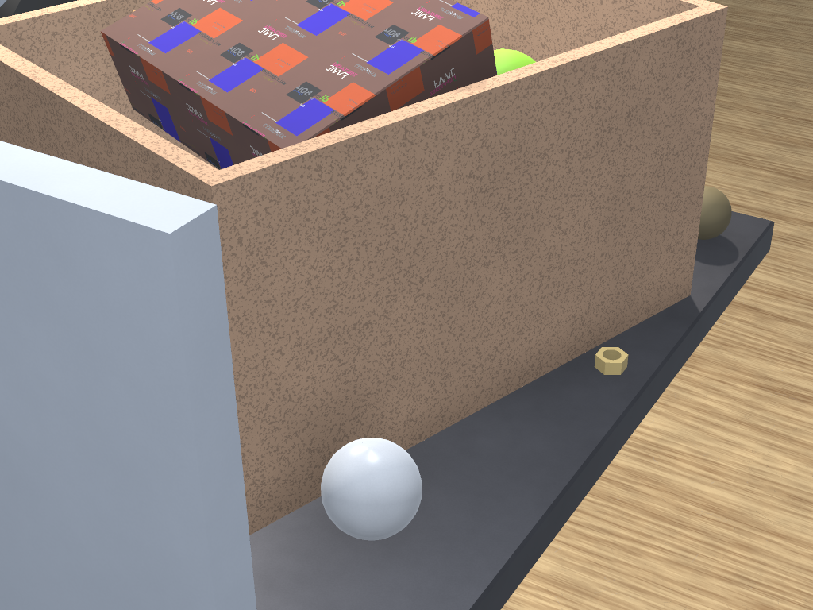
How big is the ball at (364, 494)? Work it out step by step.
Physical size ≈ 5.5 cm
Edges: (335, 524), (407, 452)
Size in pixels = √((407 - 335)² + (524 - 452)²) = 102 px
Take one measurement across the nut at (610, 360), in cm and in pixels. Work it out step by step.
Physical size ≈ 2.2 cm
Edges: (595, 360), (627, 360)
Size in pixels = 627 - 595 = 32 px
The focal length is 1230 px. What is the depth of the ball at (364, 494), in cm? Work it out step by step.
Distance from the camera = focal length · physical size / size in pixels = 1230 · 5.5 / 102 = 66.3 cm
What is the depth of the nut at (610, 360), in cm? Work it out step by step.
Distance from the camera = focal length · physical size / size in pixels = 1230 · 2.2 / 32 = 84.6 cm
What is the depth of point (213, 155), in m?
0.75
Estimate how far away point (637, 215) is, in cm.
83.3
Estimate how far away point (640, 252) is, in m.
0.85
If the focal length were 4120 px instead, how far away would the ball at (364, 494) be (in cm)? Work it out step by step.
Distance from the camera = focal length · physical size / size in pixels = 4120 · 5.5 / 102 = 222.2 cm
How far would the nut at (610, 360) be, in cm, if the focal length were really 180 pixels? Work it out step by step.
Distance from the camera = focal length · physical size / size in pixels = 180 · 2.2 / 32 = 12.4 cm
